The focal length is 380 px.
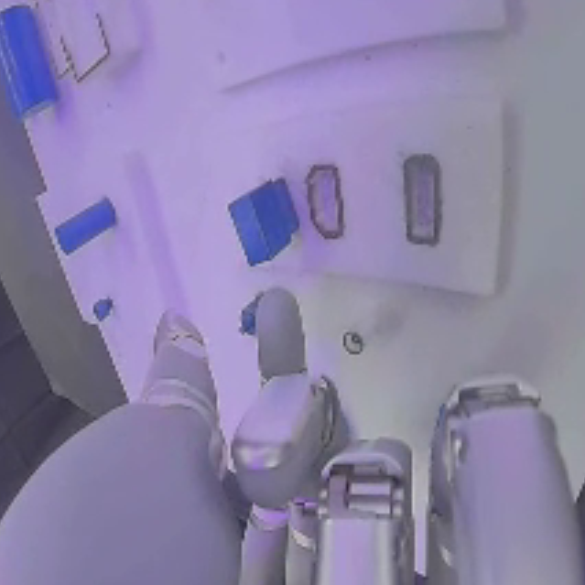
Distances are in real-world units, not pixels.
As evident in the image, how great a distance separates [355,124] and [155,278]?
0.489 feet

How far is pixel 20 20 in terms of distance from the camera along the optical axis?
190 mm

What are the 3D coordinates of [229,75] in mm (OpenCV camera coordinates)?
(-23, -72, 146)

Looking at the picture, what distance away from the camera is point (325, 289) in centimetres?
17.0

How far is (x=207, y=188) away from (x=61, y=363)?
0.46 m

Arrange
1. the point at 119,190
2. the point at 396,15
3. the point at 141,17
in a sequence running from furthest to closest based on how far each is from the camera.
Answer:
the point at 119,190 → the point at 141,17 → the point at 396,15

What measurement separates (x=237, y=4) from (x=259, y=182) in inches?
2.32

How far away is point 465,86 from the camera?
4.34 inches

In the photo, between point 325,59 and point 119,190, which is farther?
point 119,190

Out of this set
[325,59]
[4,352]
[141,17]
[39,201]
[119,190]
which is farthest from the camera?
[4,352]

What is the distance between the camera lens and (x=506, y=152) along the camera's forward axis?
0.363 ft

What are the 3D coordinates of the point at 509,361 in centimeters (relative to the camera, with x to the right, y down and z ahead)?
(8.3, 1.7, 13.2)

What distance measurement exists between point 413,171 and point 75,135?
0.736ft

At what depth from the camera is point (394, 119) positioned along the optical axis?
12.0cm

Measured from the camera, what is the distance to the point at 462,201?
0.12 metres

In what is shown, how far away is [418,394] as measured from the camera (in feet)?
0.53

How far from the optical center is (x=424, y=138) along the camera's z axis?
0.383 ft

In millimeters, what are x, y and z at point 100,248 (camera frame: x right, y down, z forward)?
(-136, -31, 247)

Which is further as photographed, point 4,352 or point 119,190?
point 4,352

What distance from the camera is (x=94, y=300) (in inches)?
11.27

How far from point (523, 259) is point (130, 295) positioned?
234 mm

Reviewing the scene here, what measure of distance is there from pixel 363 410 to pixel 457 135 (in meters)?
0.12

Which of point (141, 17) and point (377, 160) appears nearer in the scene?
point (377, 160)
